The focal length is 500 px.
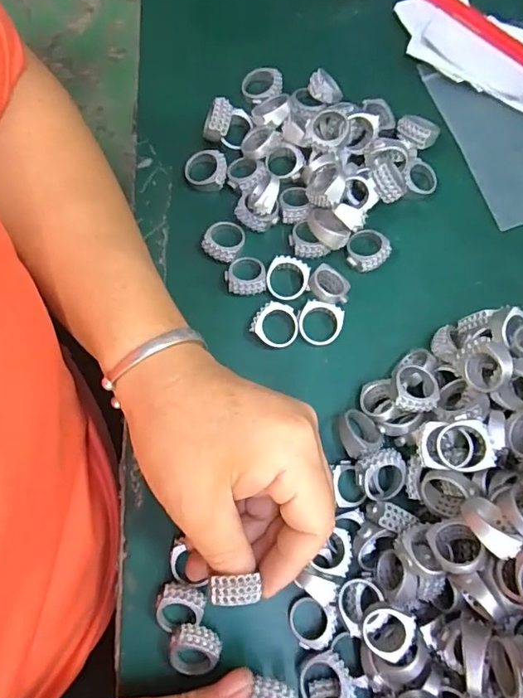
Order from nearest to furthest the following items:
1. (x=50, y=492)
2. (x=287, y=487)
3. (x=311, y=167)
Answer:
(x=287, y=487) → (x=50, y=492) → (x=311, y=167)

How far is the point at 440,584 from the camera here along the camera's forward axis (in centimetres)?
22.3

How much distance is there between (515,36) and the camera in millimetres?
327

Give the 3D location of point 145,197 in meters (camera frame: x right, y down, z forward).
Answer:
(-0.072, -0.091, 0.301)

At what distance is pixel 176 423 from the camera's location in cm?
19.4

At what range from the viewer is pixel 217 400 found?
0.648 ft

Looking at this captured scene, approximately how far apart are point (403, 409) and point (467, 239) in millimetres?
120

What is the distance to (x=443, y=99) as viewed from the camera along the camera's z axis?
31.9 centimetres

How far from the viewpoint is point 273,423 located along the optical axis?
0.192 m

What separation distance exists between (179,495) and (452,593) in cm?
13.0

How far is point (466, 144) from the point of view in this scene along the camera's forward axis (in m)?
0.310

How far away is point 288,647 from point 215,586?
70 millimetres

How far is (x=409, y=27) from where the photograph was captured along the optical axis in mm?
323

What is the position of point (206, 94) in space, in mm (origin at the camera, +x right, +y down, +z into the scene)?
(-37, -166, 330)

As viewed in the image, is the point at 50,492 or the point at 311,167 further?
the point at 311,167

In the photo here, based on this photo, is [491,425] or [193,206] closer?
[491,425]

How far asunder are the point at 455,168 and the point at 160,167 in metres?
0.179

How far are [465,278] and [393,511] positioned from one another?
0.463ft

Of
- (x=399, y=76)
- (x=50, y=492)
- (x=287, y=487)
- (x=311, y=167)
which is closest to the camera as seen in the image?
(x=287, y=487)

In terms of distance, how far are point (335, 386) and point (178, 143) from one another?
0.179 metres

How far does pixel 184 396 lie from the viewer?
198 millimetres

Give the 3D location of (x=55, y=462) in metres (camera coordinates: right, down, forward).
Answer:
(-0.094, 0.052, 0.220)
